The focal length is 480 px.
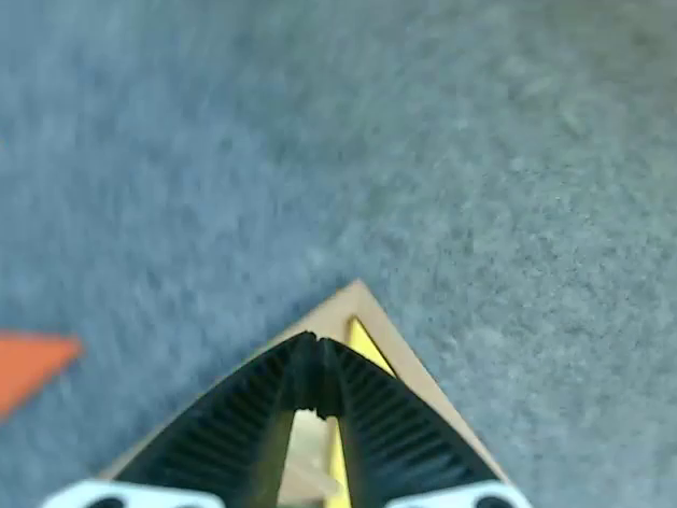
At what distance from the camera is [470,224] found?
0.20 m

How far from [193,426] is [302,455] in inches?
3.81

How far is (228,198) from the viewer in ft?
0.63

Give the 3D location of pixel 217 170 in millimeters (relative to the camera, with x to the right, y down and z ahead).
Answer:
(-47, -33, 192)

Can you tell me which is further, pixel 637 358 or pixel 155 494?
pixel 637 358

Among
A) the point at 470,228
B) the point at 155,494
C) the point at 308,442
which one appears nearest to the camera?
the point at 155,494

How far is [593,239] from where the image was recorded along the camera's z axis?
0.686 ft

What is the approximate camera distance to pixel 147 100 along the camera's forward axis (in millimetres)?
191

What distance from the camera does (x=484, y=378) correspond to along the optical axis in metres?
0.19

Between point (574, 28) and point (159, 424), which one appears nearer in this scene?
point (159, 424)

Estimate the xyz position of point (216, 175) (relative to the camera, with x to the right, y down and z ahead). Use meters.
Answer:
(-0.048, -0.031, 0.191)

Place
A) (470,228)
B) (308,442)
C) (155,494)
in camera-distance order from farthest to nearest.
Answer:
1. (470,228)
2. (308,442)
3. (155,494)

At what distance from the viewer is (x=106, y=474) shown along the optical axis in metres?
0.17

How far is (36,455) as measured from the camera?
0.17 m

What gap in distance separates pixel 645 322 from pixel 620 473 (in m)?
0.06

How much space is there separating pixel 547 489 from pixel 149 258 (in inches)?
7.03

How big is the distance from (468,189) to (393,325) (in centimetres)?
6.7

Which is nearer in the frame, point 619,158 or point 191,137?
point 191,137

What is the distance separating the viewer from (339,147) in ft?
0.66

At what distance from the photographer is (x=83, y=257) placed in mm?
181

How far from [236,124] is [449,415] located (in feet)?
0.47

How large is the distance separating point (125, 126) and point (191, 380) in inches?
3.93

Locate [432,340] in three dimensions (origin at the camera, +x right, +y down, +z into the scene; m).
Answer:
(0.038, 0.035, 0.194)
